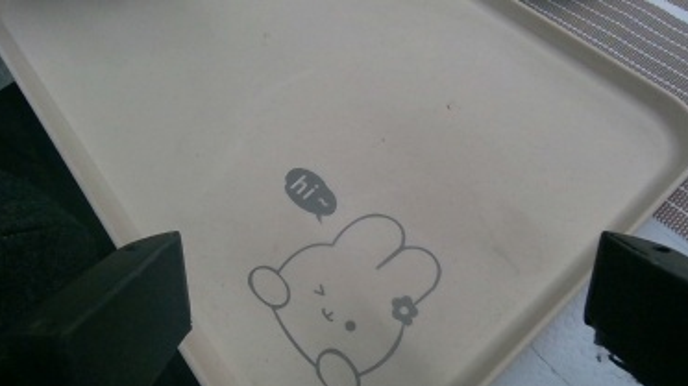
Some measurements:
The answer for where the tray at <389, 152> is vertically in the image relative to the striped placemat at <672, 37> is down.
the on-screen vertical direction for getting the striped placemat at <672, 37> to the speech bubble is down
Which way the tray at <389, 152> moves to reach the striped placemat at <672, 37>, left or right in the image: right.
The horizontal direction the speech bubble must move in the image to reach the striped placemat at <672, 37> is right.
